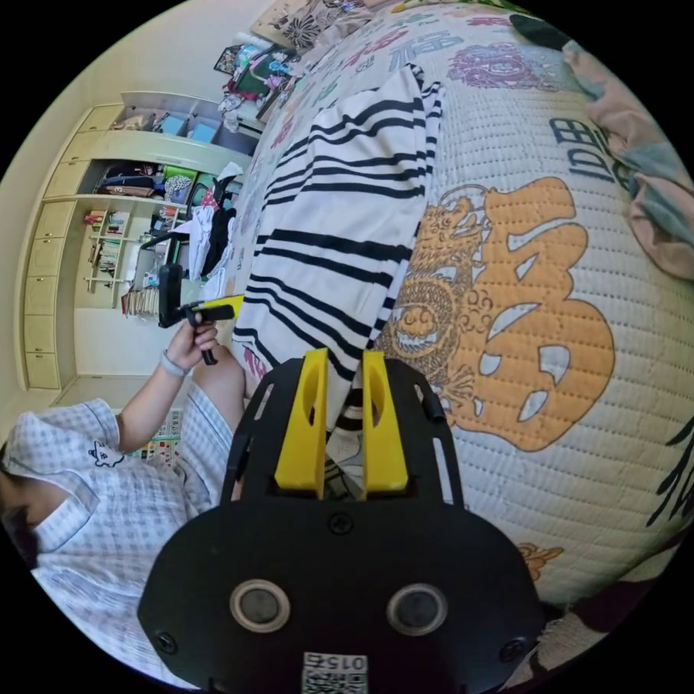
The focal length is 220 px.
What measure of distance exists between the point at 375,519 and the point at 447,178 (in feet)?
0.61

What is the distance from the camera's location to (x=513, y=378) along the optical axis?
0.293 feet

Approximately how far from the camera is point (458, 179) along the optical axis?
0.11 metres

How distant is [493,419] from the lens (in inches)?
3.74

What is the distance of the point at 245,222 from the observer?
1.659ft

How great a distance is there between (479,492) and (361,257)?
175mm

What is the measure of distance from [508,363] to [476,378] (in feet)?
0.06

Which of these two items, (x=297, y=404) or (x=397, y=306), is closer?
(x=297, y=404)

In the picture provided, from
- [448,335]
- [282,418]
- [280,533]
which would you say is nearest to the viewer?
[280,533]

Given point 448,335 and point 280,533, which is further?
point 448,335

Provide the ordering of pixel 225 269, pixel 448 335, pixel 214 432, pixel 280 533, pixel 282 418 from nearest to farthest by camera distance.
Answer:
pixel 280 533, pixel 282 418, pixel 448 335, pixel 214 432, pixel 225 269

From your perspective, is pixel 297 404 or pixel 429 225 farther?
pixel 429 225

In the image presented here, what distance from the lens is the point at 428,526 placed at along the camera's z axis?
4.1cm

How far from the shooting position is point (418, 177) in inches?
4.87

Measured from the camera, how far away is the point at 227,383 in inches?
17.69

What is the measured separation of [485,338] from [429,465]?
75mm

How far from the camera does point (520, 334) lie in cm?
8.8

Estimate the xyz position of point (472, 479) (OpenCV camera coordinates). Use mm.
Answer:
(72, 75, 98)

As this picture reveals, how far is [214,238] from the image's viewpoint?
0.60m

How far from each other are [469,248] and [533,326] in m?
0.06

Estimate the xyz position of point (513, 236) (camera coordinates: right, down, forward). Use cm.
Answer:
(9.0, -6.1, 8.9)

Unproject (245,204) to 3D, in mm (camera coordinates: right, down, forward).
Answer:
(-312, -448, 552)

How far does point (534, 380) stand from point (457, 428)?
0.05 metres
